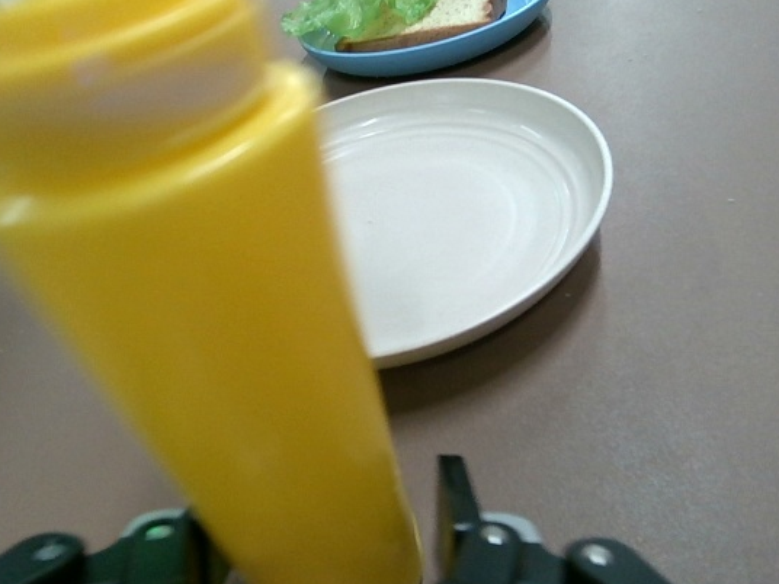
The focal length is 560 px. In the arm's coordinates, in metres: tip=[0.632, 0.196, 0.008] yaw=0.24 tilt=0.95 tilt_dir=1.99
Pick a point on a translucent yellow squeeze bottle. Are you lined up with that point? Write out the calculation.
Translucent yellow squeeze bottle: pixel (138, 173)
Spot straight below the gripper: (360, 505)
Offset right in the picture ≈ 0.014 m (measured parallel to the ground, though from here the point appears left of the landing spot)
Offset up in the picture ≈ -0.025 m (measured parallel to the ground, though from here the point appears above the landing spot)
Picture right, in the arm's axes = (cos(yaw), sin(yaw)) = (cos(0.24), sin(0.24)) = (0.971, 0.238)
Picture up, in the arm's axes = (-sin(yaw), cos(yaw)) = (-0.238, 0.971)
Move = offset right × picture right + offset up × picture up = 0.014 × (0.971, 0.238) + (-0.025) × (-0.238, 0.971) = (0.020, -0.021) m
Target = tip + move = (0.632, 0.196) + (0.020, -0.021) = (0.652, 0.175) m
Distance to move = √(0.020² + (-0.021)²) = 0.029 m
Lined up (within 0.02 m)? 0.029 ≥ 0.02, so no
